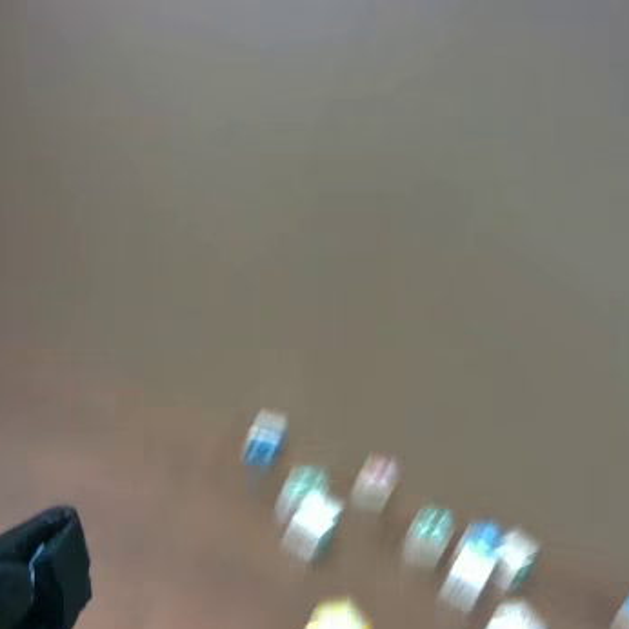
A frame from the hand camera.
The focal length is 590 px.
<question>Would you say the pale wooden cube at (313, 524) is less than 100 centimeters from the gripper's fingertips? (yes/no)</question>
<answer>Yes</answer>
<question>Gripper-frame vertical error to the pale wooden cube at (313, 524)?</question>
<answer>Down: 28.9 centimeters</answer>
